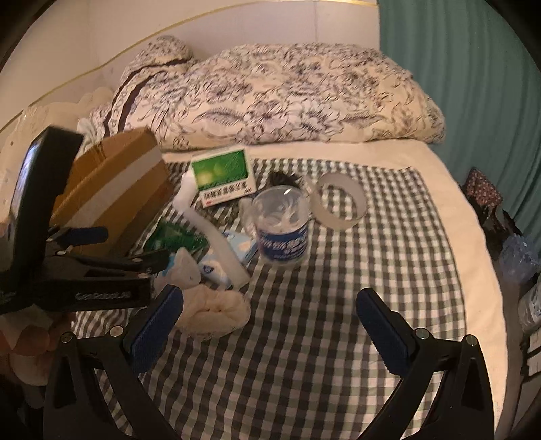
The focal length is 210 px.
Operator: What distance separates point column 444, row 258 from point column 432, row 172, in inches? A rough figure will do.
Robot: 10 inches.
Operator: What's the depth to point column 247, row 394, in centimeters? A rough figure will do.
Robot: 15 centimeters.
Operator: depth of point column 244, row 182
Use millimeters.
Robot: 327 millimeters.
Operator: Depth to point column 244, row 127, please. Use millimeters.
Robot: 456 millimeters.
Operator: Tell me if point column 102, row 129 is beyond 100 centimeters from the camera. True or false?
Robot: False.
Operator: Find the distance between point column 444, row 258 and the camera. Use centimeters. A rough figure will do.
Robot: 21 centimeters.
